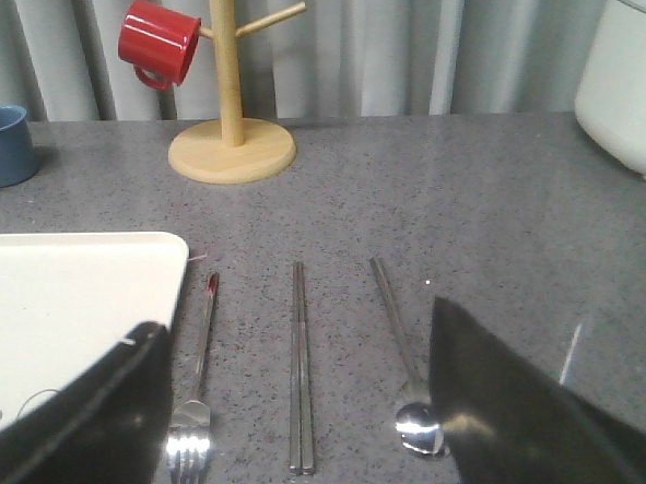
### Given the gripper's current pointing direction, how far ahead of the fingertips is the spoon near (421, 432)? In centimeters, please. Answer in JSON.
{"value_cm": 16.5}

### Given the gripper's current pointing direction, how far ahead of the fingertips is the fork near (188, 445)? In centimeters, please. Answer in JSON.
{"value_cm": 15.4}

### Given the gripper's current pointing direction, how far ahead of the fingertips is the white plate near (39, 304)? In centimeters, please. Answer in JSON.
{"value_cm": 27.4}

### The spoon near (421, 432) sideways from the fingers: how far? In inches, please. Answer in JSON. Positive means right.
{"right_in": 2.9}

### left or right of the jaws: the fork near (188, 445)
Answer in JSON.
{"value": "left"}

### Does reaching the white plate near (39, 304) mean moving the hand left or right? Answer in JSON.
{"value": "left"}

